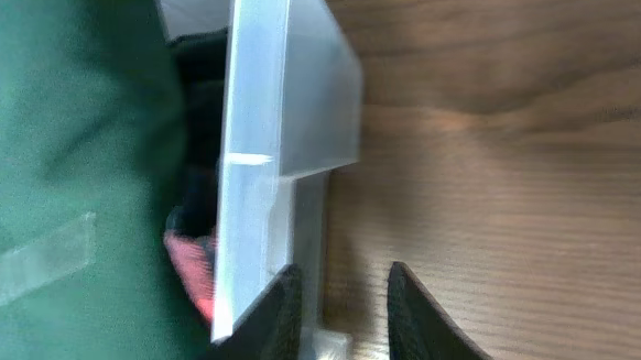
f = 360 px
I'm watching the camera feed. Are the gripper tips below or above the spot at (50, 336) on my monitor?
above
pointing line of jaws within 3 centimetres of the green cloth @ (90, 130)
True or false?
false
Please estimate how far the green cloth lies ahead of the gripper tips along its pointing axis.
1.4 centimetres
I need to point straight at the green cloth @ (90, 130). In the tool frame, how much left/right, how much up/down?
left by 6.5 centimetres, up by 4.0 centimetres
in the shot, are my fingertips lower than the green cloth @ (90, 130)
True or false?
true
